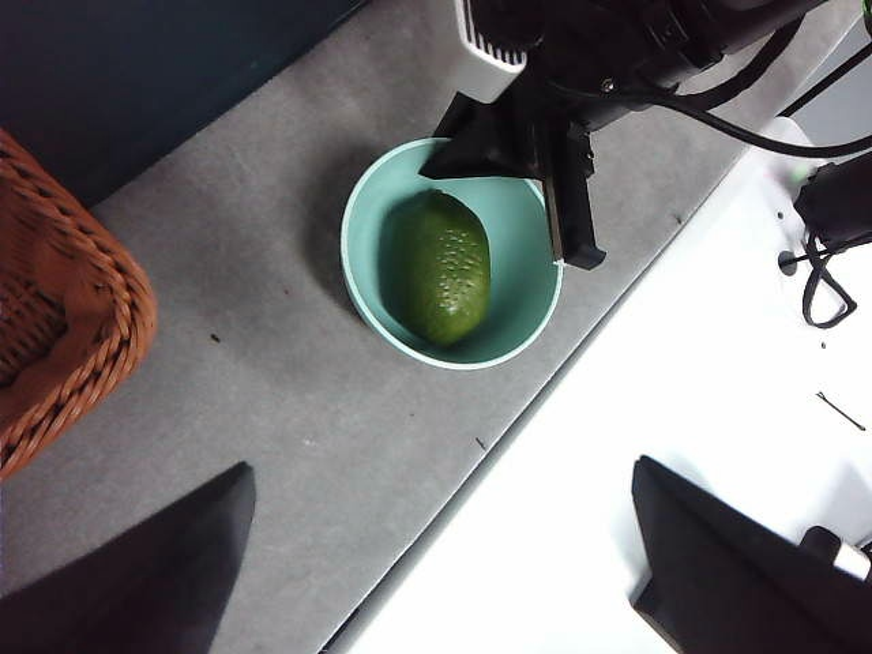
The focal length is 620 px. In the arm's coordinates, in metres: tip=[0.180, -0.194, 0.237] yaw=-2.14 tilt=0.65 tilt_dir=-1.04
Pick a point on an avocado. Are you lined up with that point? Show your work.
Avocado: pixel (443, 266)
Where the gripper would land if lowered straight down: (311, 467)
Error right in the picture ≈ 0.055 m
Error up in the picture ≈ 0.101 m
Picture right, in the arm's axes = (cos(yaw), sin(yaw)) = (cos(-2.14), sin(-2.14)) = (-0.539, -0.842)
Picture up, in the arm's axes = (-sin(yaw), cos(yaw)) = (0.842, -0.539)
Move = error right * picture right + error up * picture up = 0.055 * (-0.539, -0.842) + 0.101 * (0.842, -0.539) = (0.055, -0.101) m
Goal = tip + move = (0.180, -0.194) + (0.055, -0.101) = (0.235, -0.295) m
Length of the move = sqrt(0.055^2 + (-0.101)^2) = 0.115 m
Lined up (within 0.02 m)? 0.115 >= 0.02, so no
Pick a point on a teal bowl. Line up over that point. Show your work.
Teal bowl: pixel (352, 251)
Where the gripper would land if lowered straight down: (311, 467)
Error right in the picture ≈ 0.011 m
Error up in the picture ≈ 0.108 m
Picture right, in the arm's axes = (cos(yaw), sin(yaw)) = (cos(-2.14), sin(-2.14)) = (-0.539, -0.842)
Picture up, in the arm's axes = (-sin(yaw), cos(yaw)) = (0.842, -0.539)
Move = error right * picture right + error up * picture up = 0.011 * (-0.539, -0.842) + 0.108 * (0.842, -0.539) = (0.085, -0.067) m
Goal = tip + move = (0.180, -0.194) + (0.085, -0.067) = (0.265, -0.261) m
Length of the move = sqrt(0.085^2 + (-0.067)^2) = 0.108 m
Lined up before moving (within 0.02 m)? 0.108 >= 0.02, so no
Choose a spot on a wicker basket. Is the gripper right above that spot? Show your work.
Wicker basket: pixel (68, 314)
Where the gripper would land if lowered straight down: (311, 467)
Error right in the picture ≈ -0.113 m
Error up in the picture ≈ 0.069 m
Picture right, in the arm's axes = (cos(yaw), sin(yaw)) = (cos(-2.14), sin(-2.14)) = (-0.539, -0.842)
Picture up, in the arm's axes = (-sin(yaw), cos(yaw)) = (0.842, -0.539)
Move = error right * picture right + error up * picture up = -0.113 * (-0.539, -0.842) + 0.069 * (0.842, -0.539) = (0.119, 0.058) m
Goal = tip + move = (0.180, -0.194) + (0.119, 0.058) = (0.299, -0.136) m
Length of the move = sqrt(0.119^2 + 0.058^2) = 0.132 m
Lined up (within 0.02 m)? 0.132 >= 0.02, so no
